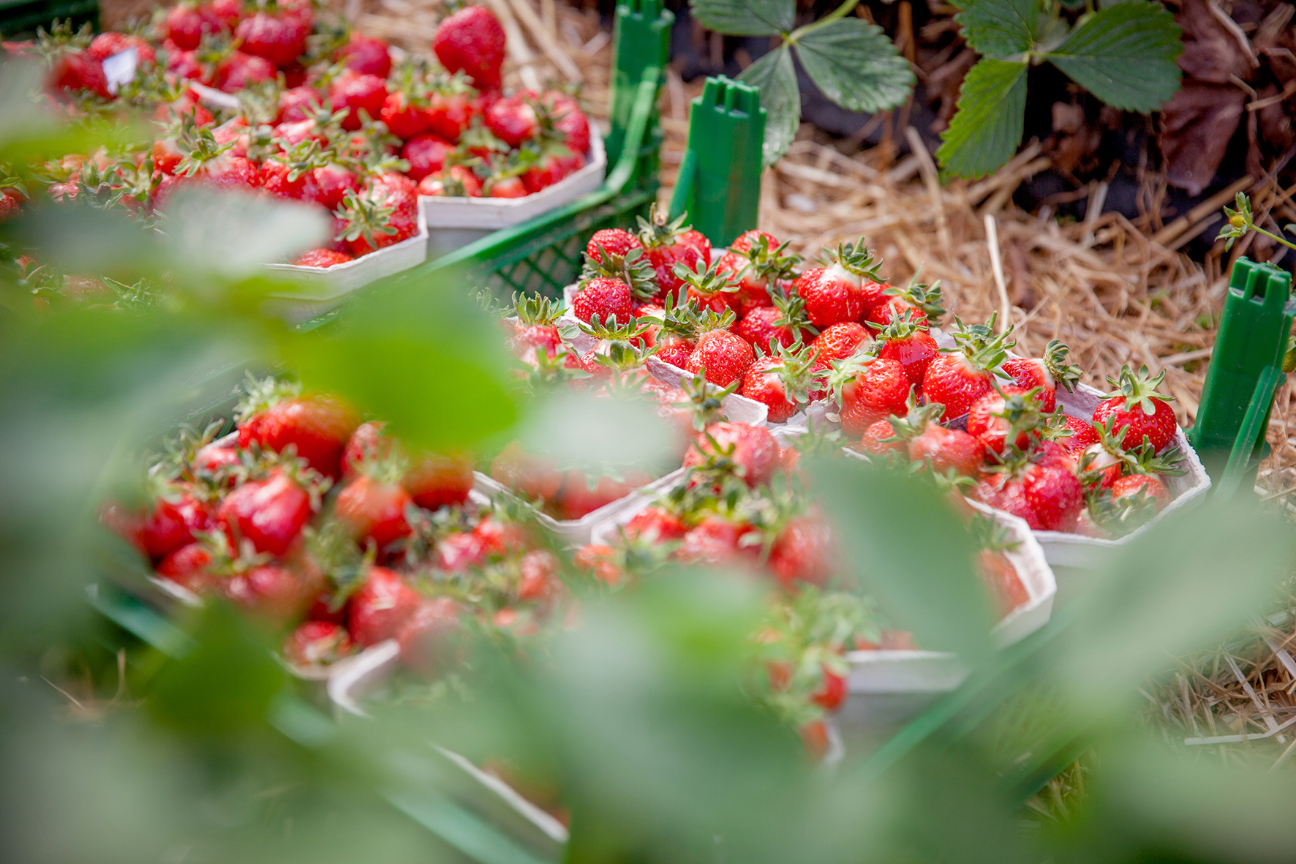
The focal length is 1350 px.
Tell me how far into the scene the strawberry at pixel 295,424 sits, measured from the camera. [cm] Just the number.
53.9
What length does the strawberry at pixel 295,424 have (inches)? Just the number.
1.8
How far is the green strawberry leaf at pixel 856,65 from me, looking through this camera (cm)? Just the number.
84.0
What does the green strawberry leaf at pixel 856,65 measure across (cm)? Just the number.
5.4
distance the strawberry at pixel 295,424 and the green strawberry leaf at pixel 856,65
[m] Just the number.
0.462
